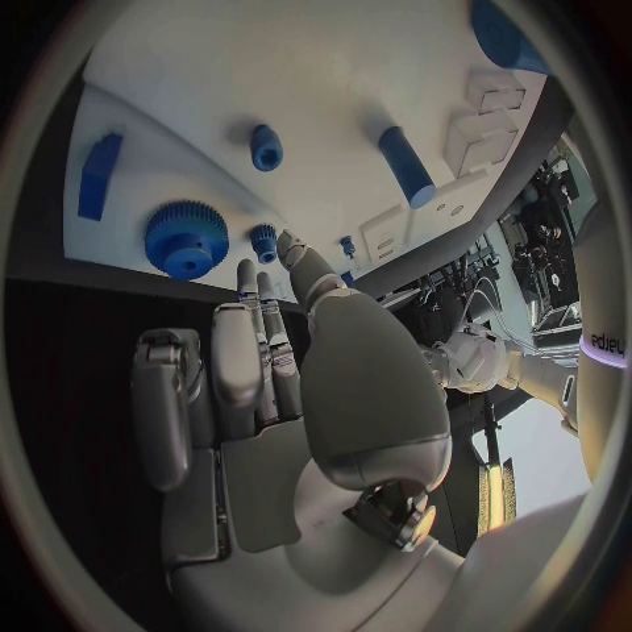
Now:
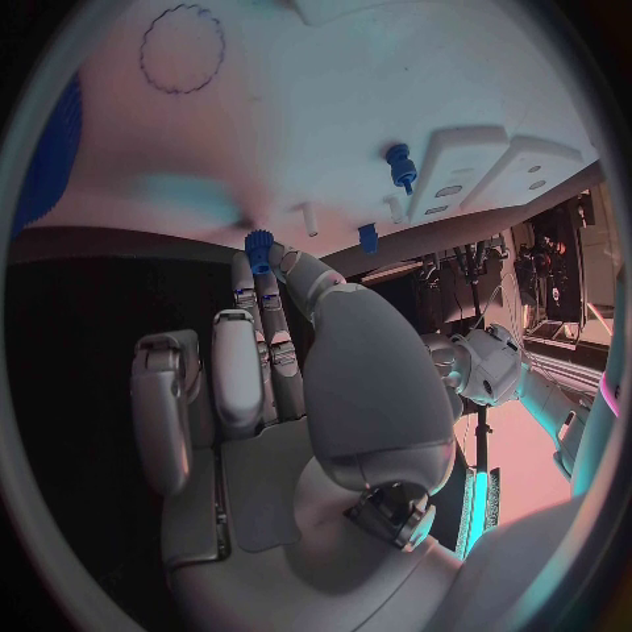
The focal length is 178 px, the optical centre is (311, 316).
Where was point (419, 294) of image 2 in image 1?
[423, 319]
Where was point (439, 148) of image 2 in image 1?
[363, 231]
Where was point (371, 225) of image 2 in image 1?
[348, 273]
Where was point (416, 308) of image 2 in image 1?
[423, 334]
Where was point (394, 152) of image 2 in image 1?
[342, 240]
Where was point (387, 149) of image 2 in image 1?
[339, 240]
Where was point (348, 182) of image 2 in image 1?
[325, 257]
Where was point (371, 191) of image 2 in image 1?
[339, 257]
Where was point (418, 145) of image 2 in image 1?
[354, 233]
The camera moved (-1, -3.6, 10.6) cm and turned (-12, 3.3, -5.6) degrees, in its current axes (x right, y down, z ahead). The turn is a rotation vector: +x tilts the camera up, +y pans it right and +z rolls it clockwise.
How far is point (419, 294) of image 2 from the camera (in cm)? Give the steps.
Same point in image 1: (423, 319)
Lens distortion: too large to triangulate
Depth ≈ 214.7 cm
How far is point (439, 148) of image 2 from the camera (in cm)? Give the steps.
Same point in image 1: (363, 231)
Lens distortion: too large to triangulate
Depth ≈ 6.2 cm
